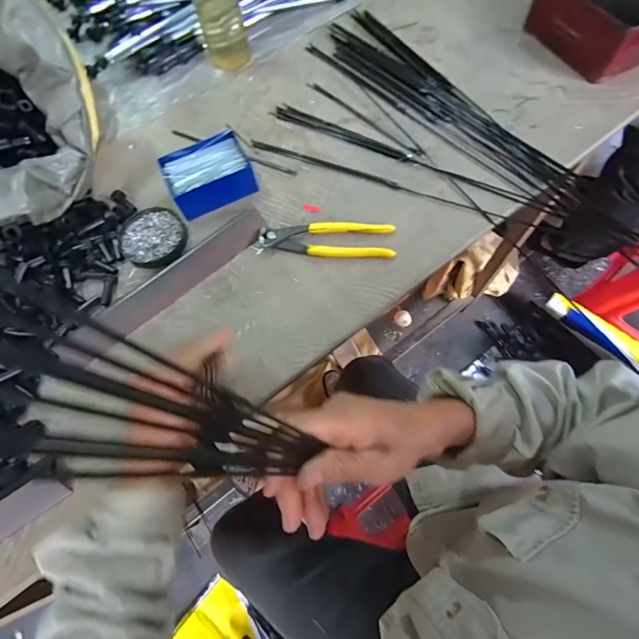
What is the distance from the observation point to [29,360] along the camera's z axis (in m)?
0.41

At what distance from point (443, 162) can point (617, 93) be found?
298 millimetres

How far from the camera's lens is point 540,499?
28.6 cm

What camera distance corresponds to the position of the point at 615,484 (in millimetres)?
250

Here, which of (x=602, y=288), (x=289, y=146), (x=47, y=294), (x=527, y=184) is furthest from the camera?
(x=602, y=288)

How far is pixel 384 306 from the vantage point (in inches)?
16.47

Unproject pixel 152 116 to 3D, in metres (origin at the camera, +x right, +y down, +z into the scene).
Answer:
(-0.271, -0.329, 0.577)

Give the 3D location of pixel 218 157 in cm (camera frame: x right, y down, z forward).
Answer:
(-13.6, -21.8, 47.7)

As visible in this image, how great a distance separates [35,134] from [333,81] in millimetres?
442

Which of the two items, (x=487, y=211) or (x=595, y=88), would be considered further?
(x=595, y=88)

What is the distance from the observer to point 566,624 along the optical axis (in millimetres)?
184

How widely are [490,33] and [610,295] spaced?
37.45 inches

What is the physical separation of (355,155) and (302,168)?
3.18 inches

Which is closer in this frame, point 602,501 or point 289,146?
point 602,501

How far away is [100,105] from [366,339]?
94.9 cm

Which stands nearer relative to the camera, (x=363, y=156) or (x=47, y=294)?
(x=47, y=294)

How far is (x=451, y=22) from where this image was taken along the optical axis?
617 mm

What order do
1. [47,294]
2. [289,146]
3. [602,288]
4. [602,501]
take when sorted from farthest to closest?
[602,288] → [289,146] → [47,294] → [602,501]

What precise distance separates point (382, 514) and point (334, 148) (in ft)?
3.30

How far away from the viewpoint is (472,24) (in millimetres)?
613

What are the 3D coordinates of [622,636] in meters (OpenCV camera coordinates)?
(0.137, 0.143, 0.160)

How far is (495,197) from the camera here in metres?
0.47

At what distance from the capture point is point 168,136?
55.8 centimetres
